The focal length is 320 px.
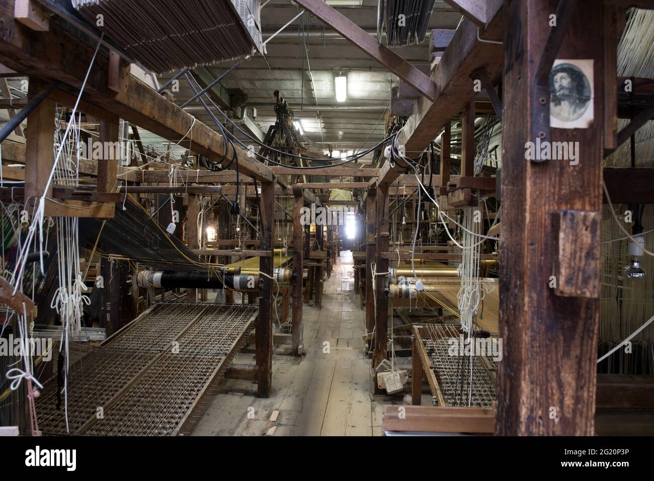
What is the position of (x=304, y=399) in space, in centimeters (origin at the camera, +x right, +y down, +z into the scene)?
(-29, 199, 396)

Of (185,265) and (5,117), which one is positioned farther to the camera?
(5,117)

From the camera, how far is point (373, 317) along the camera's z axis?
522 cm

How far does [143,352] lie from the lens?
137 inches

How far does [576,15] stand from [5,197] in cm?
298

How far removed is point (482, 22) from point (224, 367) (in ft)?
11.2

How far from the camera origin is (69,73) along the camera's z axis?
1.22 m

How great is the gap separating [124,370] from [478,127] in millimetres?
7591

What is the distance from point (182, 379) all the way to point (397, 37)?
3291 millimetres

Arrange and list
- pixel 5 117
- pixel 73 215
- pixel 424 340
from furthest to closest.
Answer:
pixel 5 117 > pixel 424 340 > pixel 73 215

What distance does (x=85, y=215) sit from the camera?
160cm

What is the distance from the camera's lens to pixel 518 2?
922 millimetres

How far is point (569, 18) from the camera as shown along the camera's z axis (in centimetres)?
76

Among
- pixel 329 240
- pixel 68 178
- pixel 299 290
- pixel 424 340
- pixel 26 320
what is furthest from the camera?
pixel 329 240

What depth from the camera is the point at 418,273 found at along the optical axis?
5277 mm

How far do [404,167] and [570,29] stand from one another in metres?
1.89

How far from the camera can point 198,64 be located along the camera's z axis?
1.53 metres

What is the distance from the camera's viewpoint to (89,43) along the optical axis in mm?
1279

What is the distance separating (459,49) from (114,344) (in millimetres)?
4227

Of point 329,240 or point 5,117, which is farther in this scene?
point 329,240

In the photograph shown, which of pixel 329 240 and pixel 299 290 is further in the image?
pixel 329 240

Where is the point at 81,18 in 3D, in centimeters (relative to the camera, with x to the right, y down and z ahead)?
(-87, -79, 112)

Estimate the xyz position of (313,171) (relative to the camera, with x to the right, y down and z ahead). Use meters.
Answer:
(-0.14, -0.73, 3.32)
